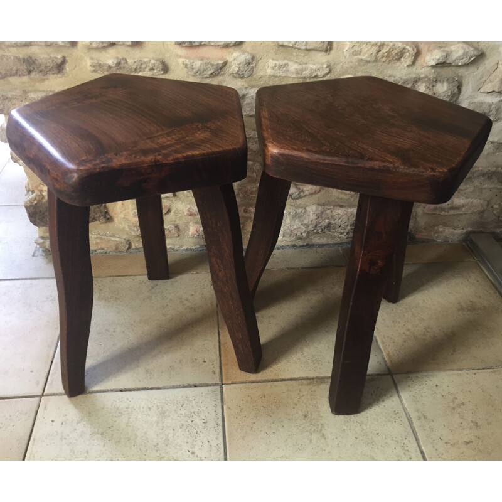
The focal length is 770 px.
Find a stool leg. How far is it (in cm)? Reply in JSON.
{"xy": [363, 297], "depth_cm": 119.7}
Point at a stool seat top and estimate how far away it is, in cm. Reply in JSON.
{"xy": [131, 138], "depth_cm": 108.3}
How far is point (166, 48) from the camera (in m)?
1.450
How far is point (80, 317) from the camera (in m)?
1.287
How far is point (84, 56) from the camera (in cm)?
145.4
